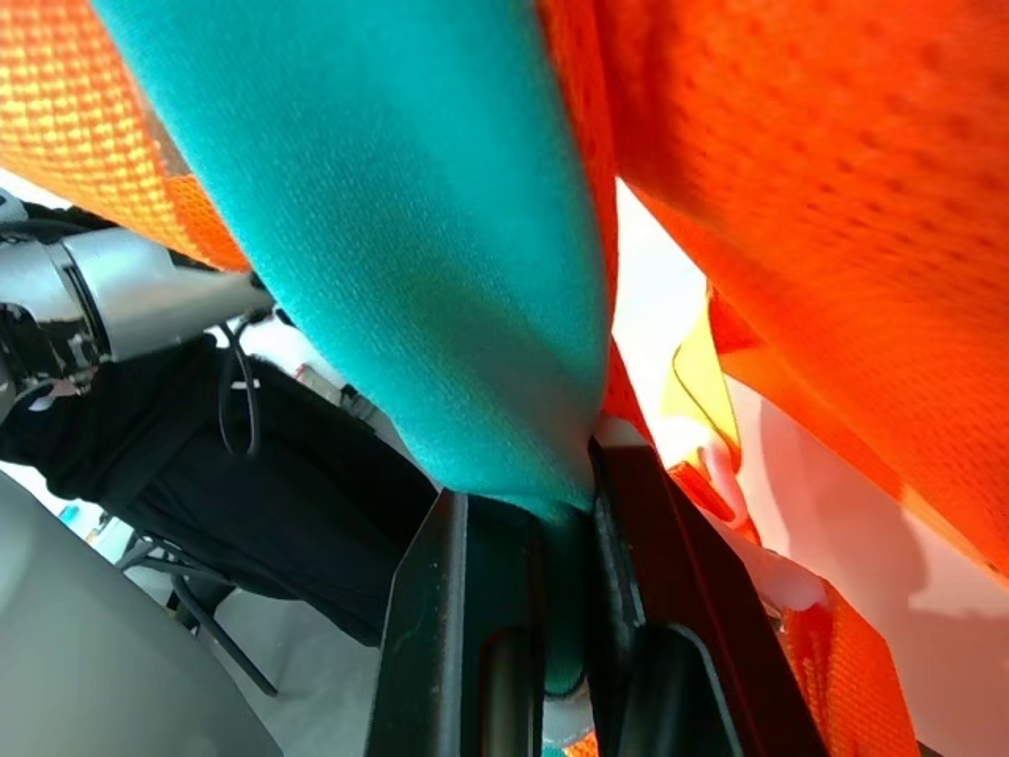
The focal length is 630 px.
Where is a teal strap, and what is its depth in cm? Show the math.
Position in the image: (380, 145)
Opposite edges: (285, 307), (569, 134)
Size in the image = √((569 - 285)² + (307 - 134)²) = 333 px
True size ≈ 3.0 cm
Distance from the camera = focal length · true size / size in the image = 630 · 3.0 / 333 = 5.7 cm
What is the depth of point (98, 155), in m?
0.071
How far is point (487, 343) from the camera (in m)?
0.062
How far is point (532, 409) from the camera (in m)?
0.065
